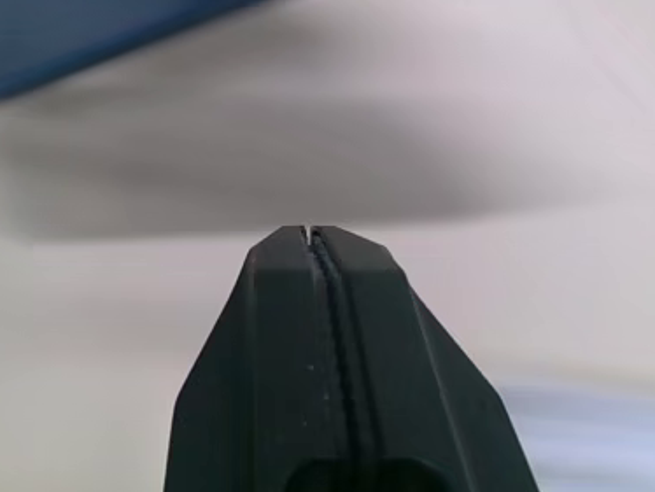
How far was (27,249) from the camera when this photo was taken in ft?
0.545

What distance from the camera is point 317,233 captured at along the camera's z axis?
0.088 m

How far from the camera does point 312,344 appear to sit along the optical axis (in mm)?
68

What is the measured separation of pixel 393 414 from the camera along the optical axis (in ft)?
0.205

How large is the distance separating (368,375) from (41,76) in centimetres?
13.2

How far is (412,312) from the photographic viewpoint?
0.236ft

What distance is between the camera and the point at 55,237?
6.73 inches

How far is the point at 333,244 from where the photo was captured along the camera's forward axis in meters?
0.082

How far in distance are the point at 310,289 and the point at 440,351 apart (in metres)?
0.014

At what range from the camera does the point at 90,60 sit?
161 mm

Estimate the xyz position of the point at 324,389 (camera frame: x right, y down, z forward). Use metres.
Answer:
(0.000, 0.013, 0.064)

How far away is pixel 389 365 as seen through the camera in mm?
66

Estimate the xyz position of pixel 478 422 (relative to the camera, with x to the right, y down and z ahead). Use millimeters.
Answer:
(13, 16, 65)

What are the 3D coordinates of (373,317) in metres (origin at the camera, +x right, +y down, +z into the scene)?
(0.005, 0.007, 0.071)

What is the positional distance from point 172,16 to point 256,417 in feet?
0.419

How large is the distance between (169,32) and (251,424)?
128mm

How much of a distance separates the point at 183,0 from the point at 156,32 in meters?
0.010
